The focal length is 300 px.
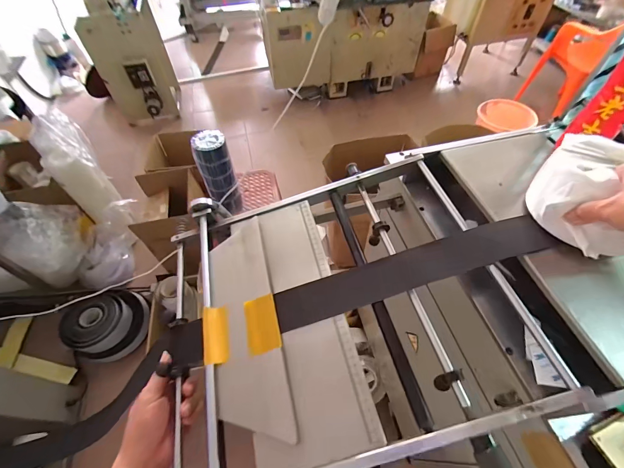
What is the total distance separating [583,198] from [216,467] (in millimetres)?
522

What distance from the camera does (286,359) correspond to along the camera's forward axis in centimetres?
39.2

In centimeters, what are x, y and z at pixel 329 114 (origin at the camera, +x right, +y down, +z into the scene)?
(13.6, -92.4, 230.1)

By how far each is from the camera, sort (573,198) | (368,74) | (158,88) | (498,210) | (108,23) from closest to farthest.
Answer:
(573,198) → (498,210) → (108,23) → (158,88) → (368,74)

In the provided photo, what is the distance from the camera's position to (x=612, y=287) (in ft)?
1.25

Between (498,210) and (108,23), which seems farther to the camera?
(108,23)

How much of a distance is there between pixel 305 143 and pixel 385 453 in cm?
197.8

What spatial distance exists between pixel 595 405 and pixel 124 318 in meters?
1.41

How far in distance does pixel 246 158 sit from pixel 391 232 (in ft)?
4.94

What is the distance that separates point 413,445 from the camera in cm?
31.8

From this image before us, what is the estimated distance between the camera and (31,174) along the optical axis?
54.78 inches

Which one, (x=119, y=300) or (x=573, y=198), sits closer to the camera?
(x=573, y=198)

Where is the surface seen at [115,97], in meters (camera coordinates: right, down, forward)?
(-1.294, -0.898, 1.965)

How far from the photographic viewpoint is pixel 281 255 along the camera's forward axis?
475mm

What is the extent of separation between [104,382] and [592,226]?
5.032ft

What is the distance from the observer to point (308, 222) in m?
0.51

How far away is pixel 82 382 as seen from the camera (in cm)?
111.7

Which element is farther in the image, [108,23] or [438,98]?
[438,98]

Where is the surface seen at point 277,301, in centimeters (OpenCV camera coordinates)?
(-5.0, 9.8, 43.1)

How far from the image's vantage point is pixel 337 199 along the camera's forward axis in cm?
52.8

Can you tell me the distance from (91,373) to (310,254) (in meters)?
1.20

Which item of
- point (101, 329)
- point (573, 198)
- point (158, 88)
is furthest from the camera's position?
point (158, 88)

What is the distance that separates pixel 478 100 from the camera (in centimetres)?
242.2
